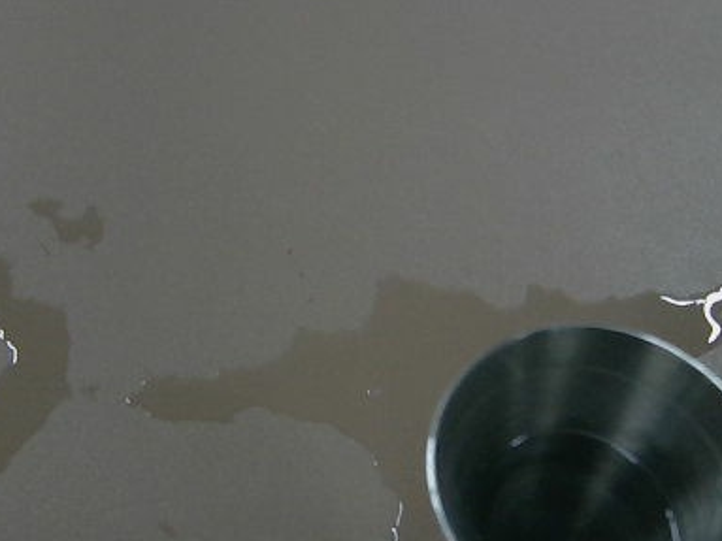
<question>pixel [198, 536] further from lens than pixel [136, 25]
Return a boolean.</question>
<answer>false</answer>
<question>What is the direct line distance between pixel [76, 114] and pixel [572, 185]?</question>
<answer>18.3 cm</answer>
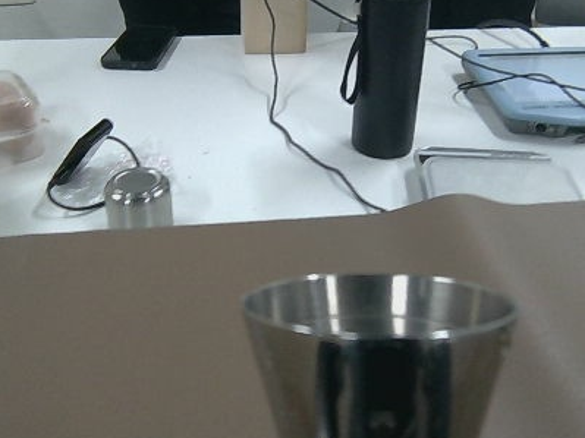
<question>pixel [283, 216] further from lens than pixel [198, 415]
Return a boolean.</question>
<answer>true</answer>
<question>What is the direct line distance between pixel [261, 47] and pixel [126, 114]?</question>
<answer>26.8 cm</answer>
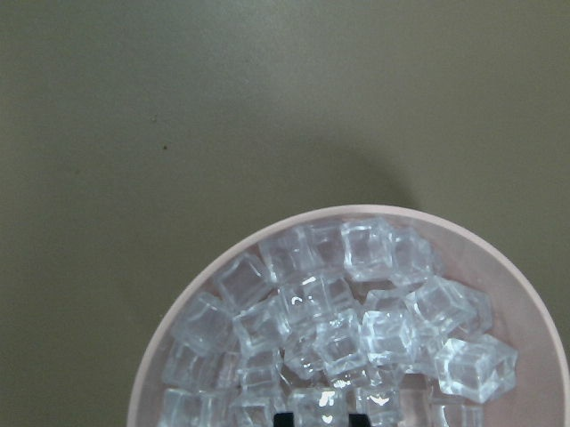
<question>pixel [416, 214] further from lens than pixel [153, 215]
Return a boolean.</question>
<answer>false</answer>
<question>What is the direct line distance between pixel [416, 214] and pixel [408, 92]?</question>
<answer>12.6 cm</answer>
